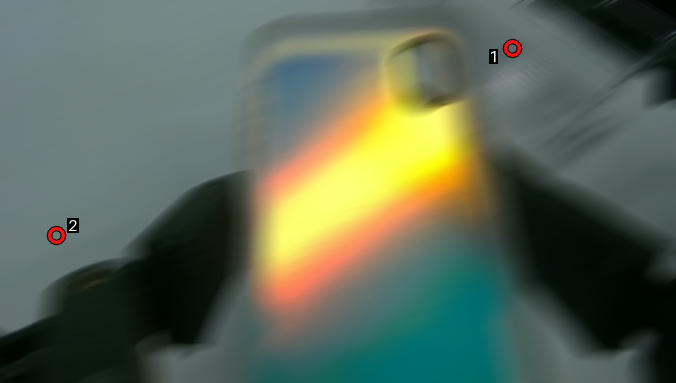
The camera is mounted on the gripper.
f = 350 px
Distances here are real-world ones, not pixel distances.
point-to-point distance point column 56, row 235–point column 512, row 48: 0.39 m
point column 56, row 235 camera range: 0.16 m
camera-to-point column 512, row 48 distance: 0.34 m
